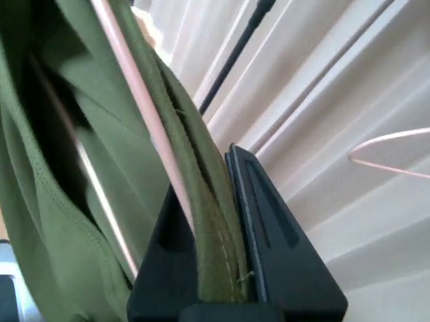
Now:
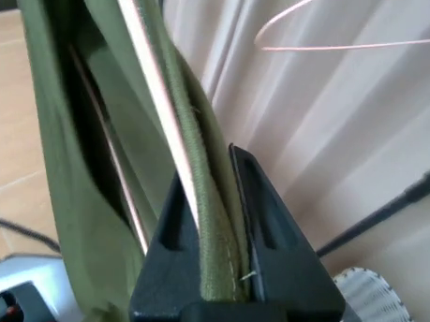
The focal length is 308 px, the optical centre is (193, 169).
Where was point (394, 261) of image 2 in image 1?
out of view
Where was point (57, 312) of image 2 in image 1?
[25, 318]
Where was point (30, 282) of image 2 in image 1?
[9, 276]
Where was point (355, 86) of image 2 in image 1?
[412, 200]
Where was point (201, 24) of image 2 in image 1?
[270, 80]
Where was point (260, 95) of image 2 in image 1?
[305, 169]
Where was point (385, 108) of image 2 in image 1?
out of view
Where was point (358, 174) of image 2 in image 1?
[383, 288]
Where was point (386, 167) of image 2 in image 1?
[418, 294]
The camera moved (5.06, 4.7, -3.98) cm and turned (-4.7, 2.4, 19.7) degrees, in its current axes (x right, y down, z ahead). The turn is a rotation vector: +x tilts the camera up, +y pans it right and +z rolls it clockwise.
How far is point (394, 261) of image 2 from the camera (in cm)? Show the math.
In image 1: out of view, so can't triangulate
Depth ≈ 86.3 cm
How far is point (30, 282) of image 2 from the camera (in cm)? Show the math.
In image 1: (9, 276)
Lens distortion: small
Without the rotation = (9, 276) rotated by (4.7, -2.4, -19.7) degrees = (40, 308)
Shift in y = 308 - 282 = 26 px
Pixels from centre = 308 - 169 = 139 px
Depth = (focal length · move down - pixels from centre · move ahead) / shift = (308 · 4.7 - 139 · (-3.98)) / 26 = (1447.6 - (-553.22)) / 26 = 2000.82 / 26 = 77.0 cm
